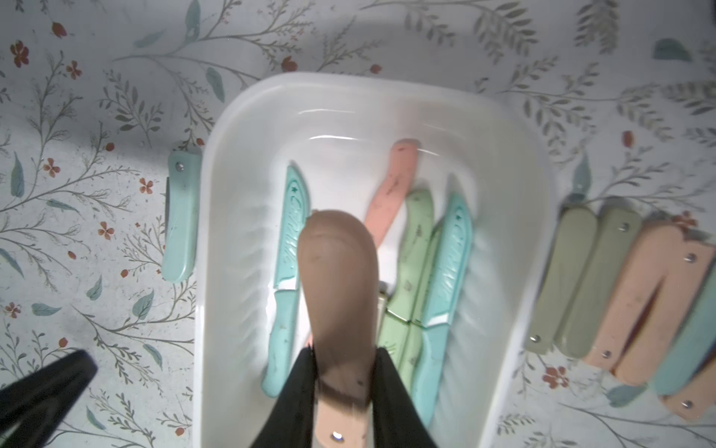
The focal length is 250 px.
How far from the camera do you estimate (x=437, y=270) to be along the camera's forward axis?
167mm

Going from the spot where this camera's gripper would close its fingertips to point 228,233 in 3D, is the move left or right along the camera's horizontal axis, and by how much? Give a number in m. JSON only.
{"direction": "left", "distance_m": 0.069}

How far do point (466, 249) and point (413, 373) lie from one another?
0.094 metres

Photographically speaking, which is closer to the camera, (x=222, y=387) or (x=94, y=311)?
(x=222, y=387)

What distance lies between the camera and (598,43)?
0.492 feet

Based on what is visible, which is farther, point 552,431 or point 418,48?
point 552,431

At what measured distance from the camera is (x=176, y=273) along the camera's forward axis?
0.646ft

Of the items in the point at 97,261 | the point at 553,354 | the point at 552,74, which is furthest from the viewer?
the point at 97,261

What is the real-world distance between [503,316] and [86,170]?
30.6 centimetres

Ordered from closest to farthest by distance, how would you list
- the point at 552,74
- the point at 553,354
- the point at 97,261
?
1. the point at 552,74
2. the point at 553,354
3. the point at 97,261

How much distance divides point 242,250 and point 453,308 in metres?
0.145

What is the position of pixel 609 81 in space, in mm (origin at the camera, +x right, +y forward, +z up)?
(160, 153, 78)

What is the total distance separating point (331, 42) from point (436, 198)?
11.9 centimetres

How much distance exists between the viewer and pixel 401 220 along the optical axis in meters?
0.178

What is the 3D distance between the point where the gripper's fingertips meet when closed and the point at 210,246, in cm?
8.9

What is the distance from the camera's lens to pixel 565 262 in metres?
0.163

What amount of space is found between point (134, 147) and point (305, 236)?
8.13 inches

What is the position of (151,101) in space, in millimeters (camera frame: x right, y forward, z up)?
(-144, 185, 81)

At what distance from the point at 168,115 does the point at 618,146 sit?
305 mm

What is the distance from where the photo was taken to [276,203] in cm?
18.1

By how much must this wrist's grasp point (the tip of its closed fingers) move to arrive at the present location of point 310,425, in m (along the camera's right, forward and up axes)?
(-0.011, -0.023, -0.005)

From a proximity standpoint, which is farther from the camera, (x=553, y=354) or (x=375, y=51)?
(x=553, y=354)

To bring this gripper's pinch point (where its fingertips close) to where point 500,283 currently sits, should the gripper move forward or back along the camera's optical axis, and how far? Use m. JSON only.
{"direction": "forward", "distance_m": 0.033}

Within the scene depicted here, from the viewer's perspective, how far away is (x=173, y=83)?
18.1cm

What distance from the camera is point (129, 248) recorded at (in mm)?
207

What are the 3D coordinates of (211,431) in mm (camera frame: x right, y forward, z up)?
(-84, 156, -123)

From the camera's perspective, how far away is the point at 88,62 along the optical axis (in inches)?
7.30
